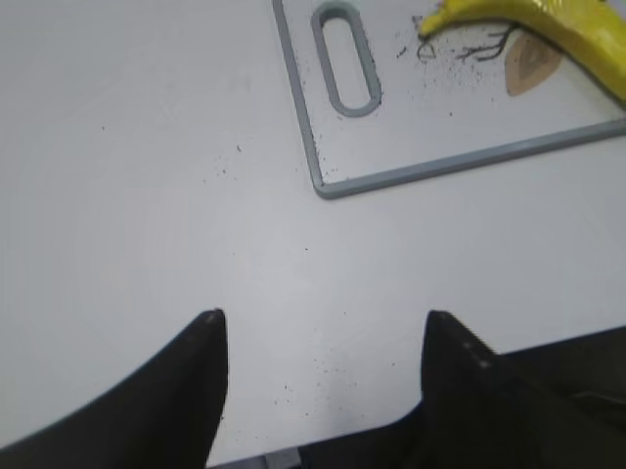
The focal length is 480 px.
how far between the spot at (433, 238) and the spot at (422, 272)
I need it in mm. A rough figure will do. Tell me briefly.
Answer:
The distance is about 26 mm.
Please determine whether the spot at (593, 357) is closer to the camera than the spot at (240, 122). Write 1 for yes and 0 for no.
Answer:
1
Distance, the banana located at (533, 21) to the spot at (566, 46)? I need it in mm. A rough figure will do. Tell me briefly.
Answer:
Roughly 31 mm in a straight line.
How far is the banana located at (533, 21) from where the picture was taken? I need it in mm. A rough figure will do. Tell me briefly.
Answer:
369 mm or so.
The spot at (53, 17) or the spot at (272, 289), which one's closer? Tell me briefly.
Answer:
It's the spot at (272, 289).
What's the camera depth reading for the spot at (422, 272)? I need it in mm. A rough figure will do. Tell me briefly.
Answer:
Roughly 333 mm.
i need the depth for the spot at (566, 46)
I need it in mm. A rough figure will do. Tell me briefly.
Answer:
The camera is 363 mm from the spot at (566, 46).
